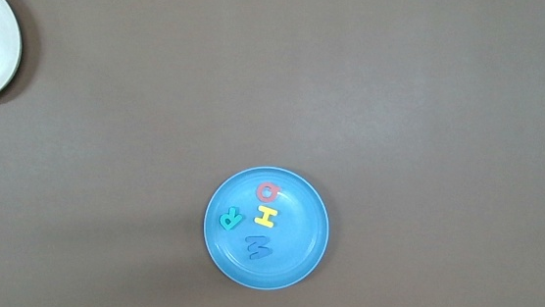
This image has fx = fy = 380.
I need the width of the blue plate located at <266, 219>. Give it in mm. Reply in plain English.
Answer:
For the blue plate located at <266, 219>, the width is 196 mm.
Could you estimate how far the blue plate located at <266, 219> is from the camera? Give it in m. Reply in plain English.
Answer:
The blue plate located at <266, 219> appears at a camera distance of 0.614 m.
